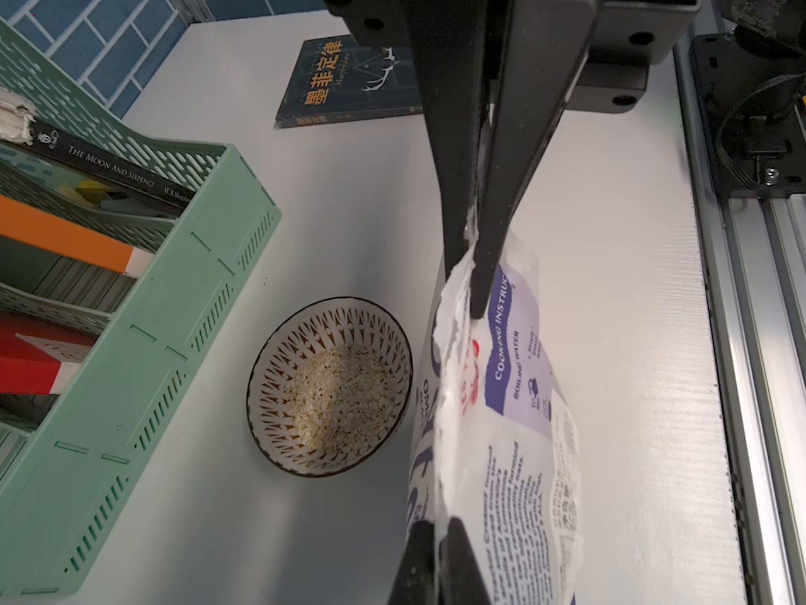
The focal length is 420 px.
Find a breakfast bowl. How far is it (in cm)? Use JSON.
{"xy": [269, 377], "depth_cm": 29.3}
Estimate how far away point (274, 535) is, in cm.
28.8
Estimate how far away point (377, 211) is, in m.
0.410
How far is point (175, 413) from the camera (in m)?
0.345
